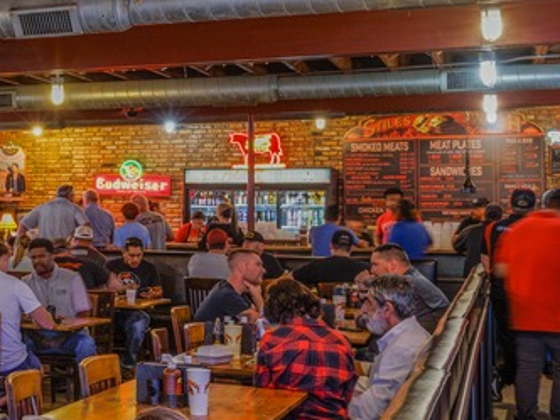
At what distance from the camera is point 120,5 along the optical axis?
6.23 metres

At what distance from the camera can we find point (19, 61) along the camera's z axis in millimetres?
8869

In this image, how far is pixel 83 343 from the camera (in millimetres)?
7294

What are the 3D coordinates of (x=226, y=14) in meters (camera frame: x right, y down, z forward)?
(-0.35, -1.27, 6.18)

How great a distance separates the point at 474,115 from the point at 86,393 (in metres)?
11.1

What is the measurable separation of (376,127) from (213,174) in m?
2.71

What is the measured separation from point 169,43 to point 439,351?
5682 mm

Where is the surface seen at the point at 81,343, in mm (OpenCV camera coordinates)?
(-1520, 1023, 7289)

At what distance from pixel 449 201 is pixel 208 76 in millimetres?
4535

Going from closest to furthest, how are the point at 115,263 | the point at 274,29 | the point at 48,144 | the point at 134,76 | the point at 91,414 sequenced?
the point at 91,414
the point at 274,29
the point at 115,263
the point at 134,76
the point at 48,144

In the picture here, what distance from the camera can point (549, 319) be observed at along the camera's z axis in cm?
680

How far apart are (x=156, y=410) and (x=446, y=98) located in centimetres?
995

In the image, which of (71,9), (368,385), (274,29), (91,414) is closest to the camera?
(91,414)

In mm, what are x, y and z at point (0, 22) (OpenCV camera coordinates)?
(-1929, -1296, 6452)

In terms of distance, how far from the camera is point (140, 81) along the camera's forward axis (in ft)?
37.0

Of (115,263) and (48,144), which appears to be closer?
(115,263)

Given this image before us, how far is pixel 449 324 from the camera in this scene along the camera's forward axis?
151 inches

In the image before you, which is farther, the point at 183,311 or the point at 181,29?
the point at 181,29

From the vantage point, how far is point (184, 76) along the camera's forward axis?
1182 cm

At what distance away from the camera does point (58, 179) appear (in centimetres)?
1672

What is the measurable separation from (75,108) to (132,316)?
4416mm

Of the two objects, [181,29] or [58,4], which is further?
[181,29]

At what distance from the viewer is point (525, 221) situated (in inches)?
270
